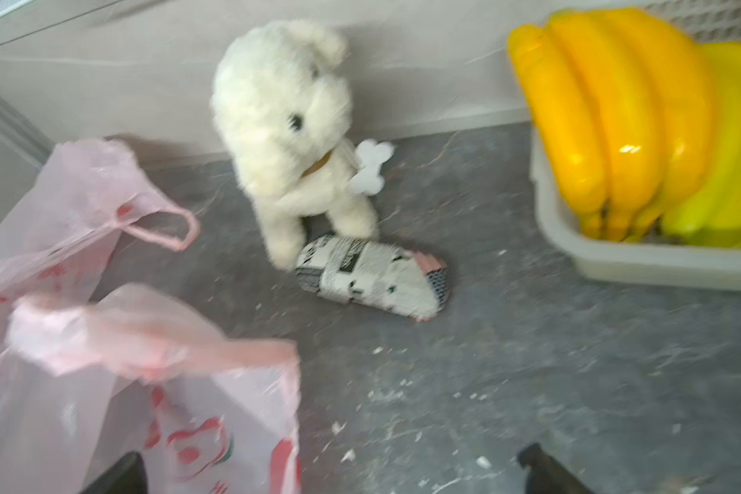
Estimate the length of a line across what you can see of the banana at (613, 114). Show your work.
Actual size ≈ 14.7 cm
Edges: (587, 13), (639, 209)
Size in pixels = √((639 − 587)² + (209 − 13)²) = 203 px
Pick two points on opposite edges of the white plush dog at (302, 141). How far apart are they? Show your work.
Actual size ≈ 9.3 cm
Edges: (232, 154), (345, 134)
Size in pixels = √((345 − 232)² + (154 − 134)²) = 115 px
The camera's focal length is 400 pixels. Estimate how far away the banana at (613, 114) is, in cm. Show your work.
Distance from the camera = focal length × actual size ÷ size in pixels = 400 × 14.7 ÷ 203 = 29.0 cm
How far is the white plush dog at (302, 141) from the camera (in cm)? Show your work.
Distance from the camera = focal length × actual size ÷ size in pixels = 400 × 9.3 ÷ 115 = 32.3 cm
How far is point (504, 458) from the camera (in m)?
0.31
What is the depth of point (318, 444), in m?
0.36
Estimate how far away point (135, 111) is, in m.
0.62
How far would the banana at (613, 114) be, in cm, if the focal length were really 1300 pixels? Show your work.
Distance from the camera = focal length × actual size ÷ size in pixels = 1300 × 14.7 ÷ 203 = 94.1 cm
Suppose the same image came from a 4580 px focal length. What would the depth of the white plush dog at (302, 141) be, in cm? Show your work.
Distance from the camera = focal length × actual size ÷ size in pixels = 4580 × 9.3 ÷ 115 = 370.4 cm
